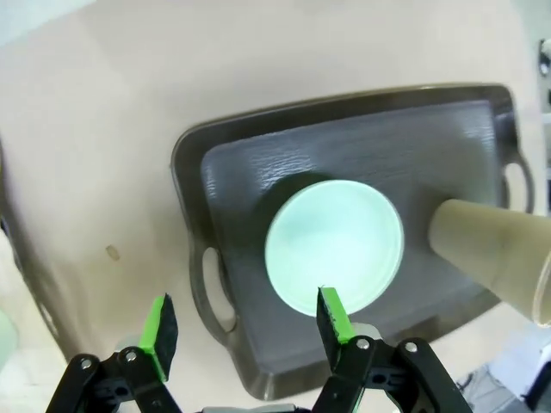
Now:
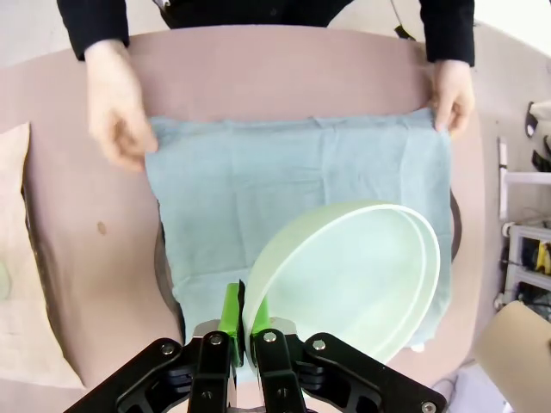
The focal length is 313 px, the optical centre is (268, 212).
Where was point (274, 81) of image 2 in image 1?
[314, 28]
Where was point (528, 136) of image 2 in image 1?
[542, 74]
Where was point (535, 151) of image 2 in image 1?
[549, 91]
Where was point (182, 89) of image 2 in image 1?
[192, 50]
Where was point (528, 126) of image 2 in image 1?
[541, 65]
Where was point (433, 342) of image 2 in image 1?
[497, 316]
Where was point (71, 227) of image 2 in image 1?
[73, 256]
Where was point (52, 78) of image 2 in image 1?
[15, 69]
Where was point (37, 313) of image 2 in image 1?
[55, 361]
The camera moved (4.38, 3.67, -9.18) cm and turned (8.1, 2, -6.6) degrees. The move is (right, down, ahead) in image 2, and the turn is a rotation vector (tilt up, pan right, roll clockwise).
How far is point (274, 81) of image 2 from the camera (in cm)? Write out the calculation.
Same point in image 1: (314, 28)
Lens distortion: too large to triangulate
Estimated depth ~ 37.0 cm
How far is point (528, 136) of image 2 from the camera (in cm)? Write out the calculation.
Same point in image 1: (542, 74)
Lens distortion: too large to triangulate
Estimated depth ~ 155.9 cm
